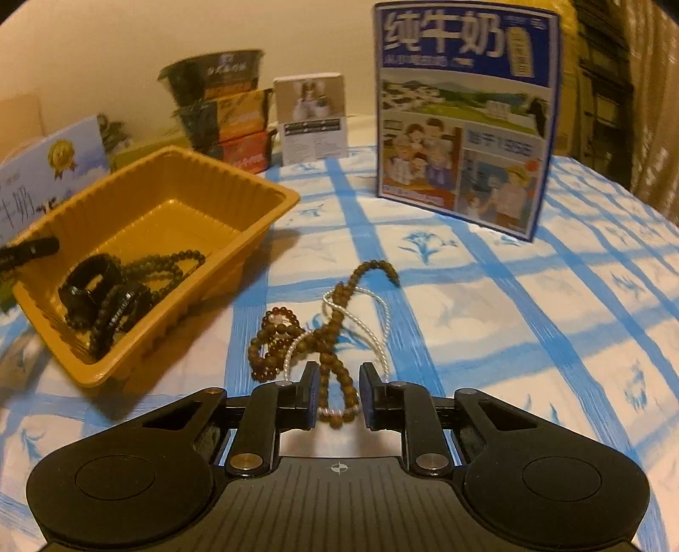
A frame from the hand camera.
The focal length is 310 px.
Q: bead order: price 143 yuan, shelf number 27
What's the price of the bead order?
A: 143 yuan
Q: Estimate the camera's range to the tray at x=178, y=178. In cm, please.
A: approximately 34.8 centimeters
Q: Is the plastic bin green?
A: No, it's yellow-orange.
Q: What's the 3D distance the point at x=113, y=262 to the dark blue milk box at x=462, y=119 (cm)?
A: approximately 38.3 centimeters
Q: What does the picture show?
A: A black gripper faces a table with a blue and white patterned cloth, holding bead strands, a tilted yellow-orange bin and several packages.
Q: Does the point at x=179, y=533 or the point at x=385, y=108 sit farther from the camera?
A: the point at x=385, y=108
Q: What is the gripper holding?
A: Nothing; its jaws look empty.
